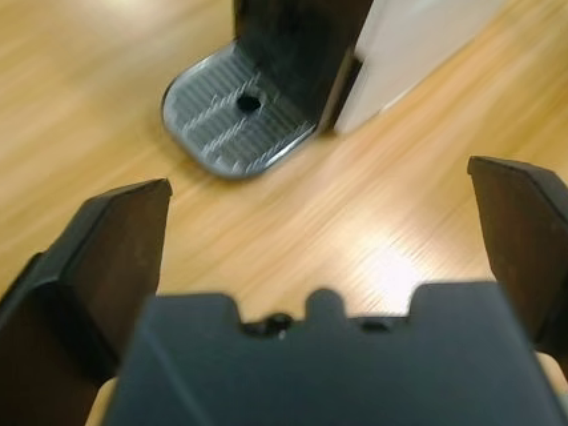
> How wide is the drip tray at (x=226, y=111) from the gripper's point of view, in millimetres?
~83 mm
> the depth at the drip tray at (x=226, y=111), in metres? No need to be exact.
~0.26 m
